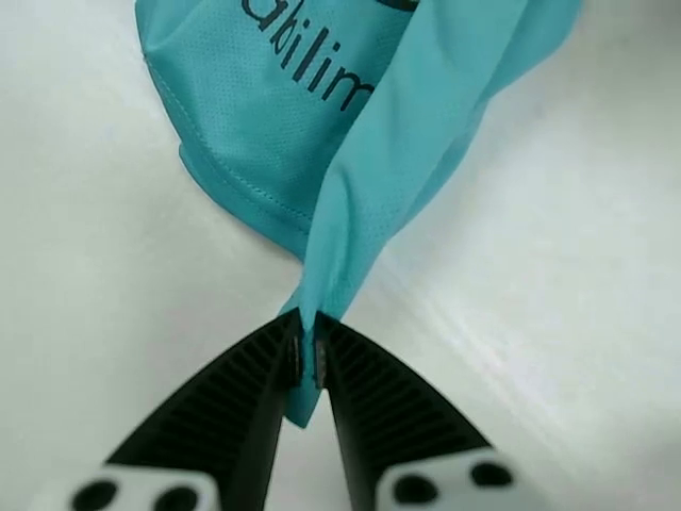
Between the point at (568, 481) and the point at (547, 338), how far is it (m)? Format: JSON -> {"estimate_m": 0.070}
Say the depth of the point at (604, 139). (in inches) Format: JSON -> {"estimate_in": 6.7}
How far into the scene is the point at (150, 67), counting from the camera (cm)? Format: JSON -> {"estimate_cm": 20.8}
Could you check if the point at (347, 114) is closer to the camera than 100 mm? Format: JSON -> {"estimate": false}
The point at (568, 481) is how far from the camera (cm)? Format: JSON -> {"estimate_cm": 21.4}
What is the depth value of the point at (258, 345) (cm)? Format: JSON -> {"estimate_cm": 11.5}
